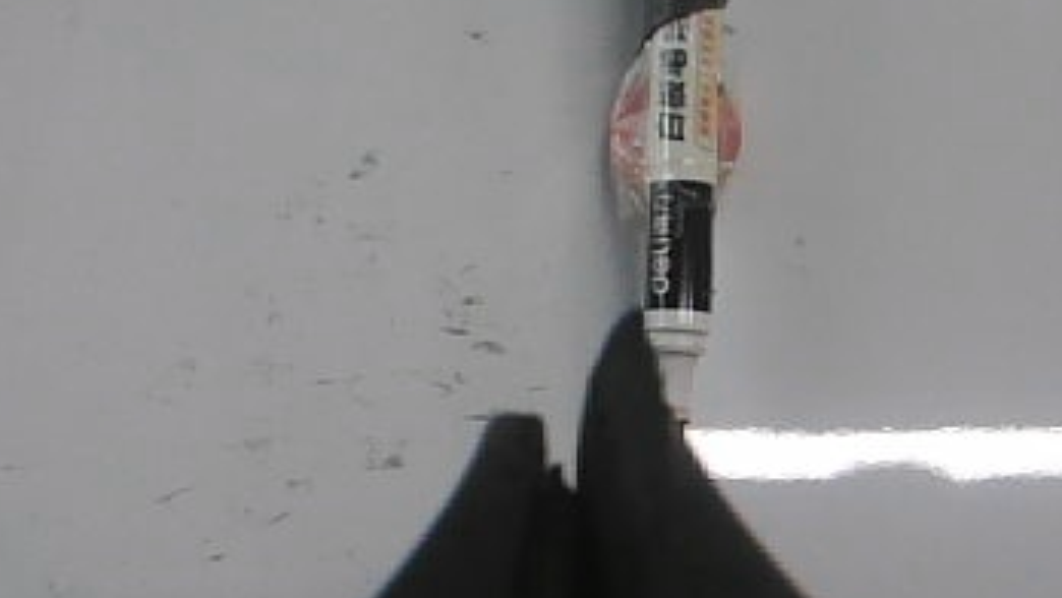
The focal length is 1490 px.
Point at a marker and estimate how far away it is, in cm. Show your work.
Position in the image: (679, 135)
Edge pixels: (614, 126), (736, 126)
Span in pixels = 736 − 614 = 122 px
Physical span ≈ 2.7 cm
Depth = focal length × physical span / span in pixels = 1490 × 2.7 / 122 = 33.0 cm
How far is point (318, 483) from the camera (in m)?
0.325
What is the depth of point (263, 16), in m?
0.350
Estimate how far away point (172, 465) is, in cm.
32.5
